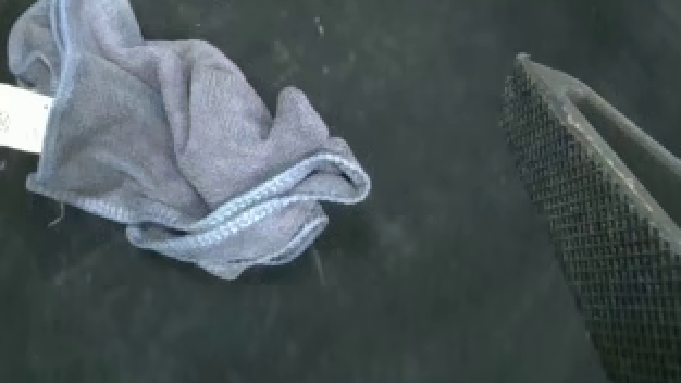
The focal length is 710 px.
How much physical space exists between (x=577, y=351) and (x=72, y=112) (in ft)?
0.87

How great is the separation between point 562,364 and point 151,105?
232mm

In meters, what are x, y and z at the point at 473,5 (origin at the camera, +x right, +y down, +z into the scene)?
(0.075, -0.109, 0.425)

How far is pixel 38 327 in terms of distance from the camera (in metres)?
0.27

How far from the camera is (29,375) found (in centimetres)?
26.1

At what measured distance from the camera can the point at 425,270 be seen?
1.157 feet

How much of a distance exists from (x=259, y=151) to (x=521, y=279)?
0.561ft

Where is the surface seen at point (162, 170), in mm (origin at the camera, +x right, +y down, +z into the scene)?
(-71, -8, 275)

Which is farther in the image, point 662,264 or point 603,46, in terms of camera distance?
point 603,46

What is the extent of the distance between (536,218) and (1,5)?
0.29 metres

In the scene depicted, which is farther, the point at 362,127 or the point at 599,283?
the point at 362,127

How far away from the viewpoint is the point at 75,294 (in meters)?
0.28

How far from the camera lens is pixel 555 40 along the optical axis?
1.461 ft

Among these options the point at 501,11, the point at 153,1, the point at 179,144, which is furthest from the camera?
the point at 501,11

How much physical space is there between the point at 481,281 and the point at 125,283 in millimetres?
173

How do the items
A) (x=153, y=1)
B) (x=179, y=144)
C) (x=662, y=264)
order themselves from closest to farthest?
(x=662, y=264)
(x=179, y=144)
(x=153, y=1)

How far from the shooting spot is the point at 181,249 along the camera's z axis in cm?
27.9

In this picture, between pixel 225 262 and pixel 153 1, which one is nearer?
pixel 225 262

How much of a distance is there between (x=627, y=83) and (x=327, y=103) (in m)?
0.20

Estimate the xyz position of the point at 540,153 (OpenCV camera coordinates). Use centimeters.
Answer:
(3.1, -0.6, 12.1)

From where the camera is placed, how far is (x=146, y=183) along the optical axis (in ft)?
0.91

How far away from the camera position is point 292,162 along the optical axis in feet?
0.89

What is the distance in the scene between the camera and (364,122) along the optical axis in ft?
1.20
